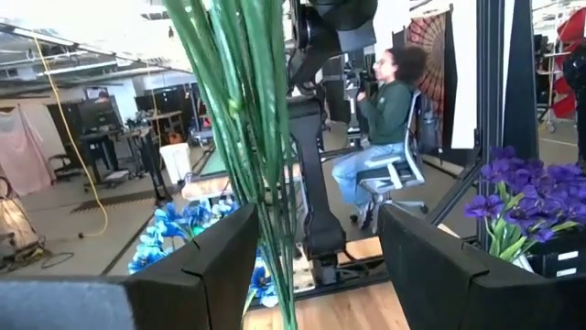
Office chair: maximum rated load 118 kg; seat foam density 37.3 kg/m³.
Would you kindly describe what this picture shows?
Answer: A robot gripper's view of a workshop-like room, with long green stems between its fingers, blue and purple flowers nearby, and a person seated on an office chair in the background.
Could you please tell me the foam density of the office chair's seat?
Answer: 37.3 kg/m³
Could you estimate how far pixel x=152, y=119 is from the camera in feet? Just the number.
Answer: 16.2
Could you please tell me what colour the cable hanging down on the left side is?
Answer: Yellow
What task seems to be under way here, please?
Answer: Handling or arranging artificial flowers
